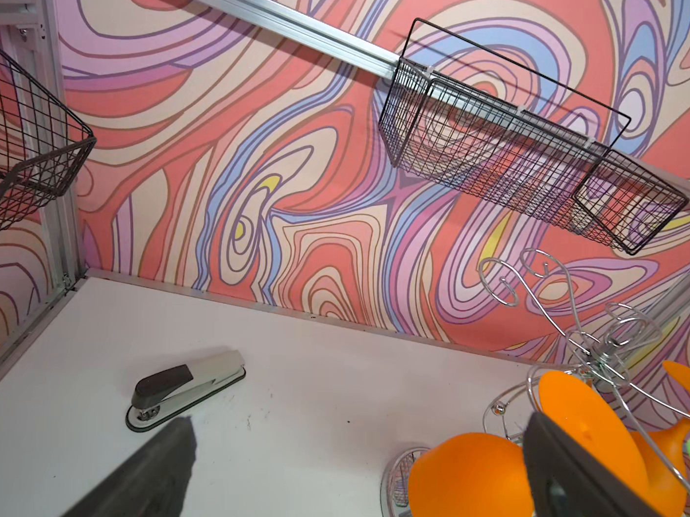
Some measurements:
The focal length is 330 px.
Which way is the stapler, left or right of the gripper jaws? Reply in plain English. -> With respect to the fingers, the stapler is located on the left.
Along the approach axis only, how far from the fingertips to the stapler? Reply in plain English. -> The approach depth from the fingertips to the stapler is about 236 millimeters.
